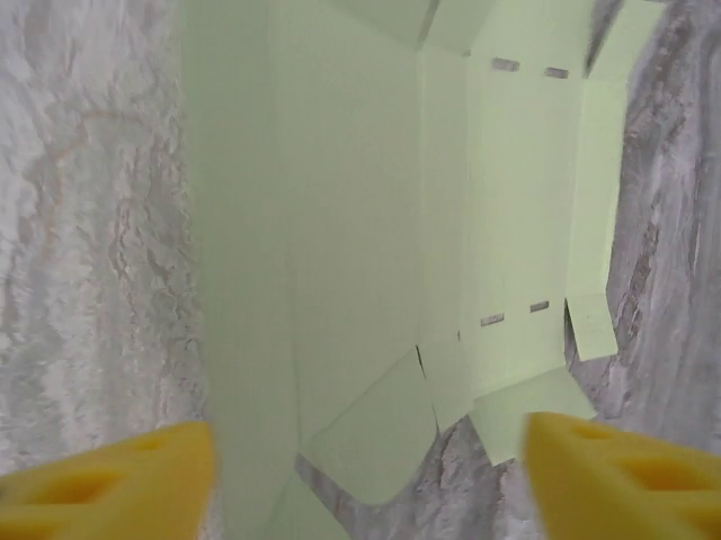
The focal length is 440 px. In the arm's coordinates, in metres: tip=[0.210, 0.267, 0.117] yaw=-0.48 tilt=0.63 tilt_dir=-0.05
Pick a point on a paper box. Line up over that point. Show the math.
Paper box: at (361, 203)
Spot straight below the gripper: (224, 319)
Offset right in the image ~ 0.066 m
Offset up in the image ~ 0.044 m
Image right, in the arm's axes = (cos(yaw), sin(yaw)) = (cos(-0.48), sin(-0.48)) = (0.887, -0.462)
Image up, in the arm's axes = (-sin(yaw), cos(yaw)) = (0.462, 0.887)
Move = offset right * image right + offset up * image up = 0.066 * (0.887, -0.462) + 0.044 * (0.462, 0.887) = (0.079, 0.009) m
New position = tip + move = (0.210, 0.267) + (0.079, 0.009) = (0.289, 0.276) m
Length of the move = sqrt(0.079**2 + 0.009**2) = 0.080 m
Lined up before the move (within 0.02 m)? 0.080 >= 0.02, so no
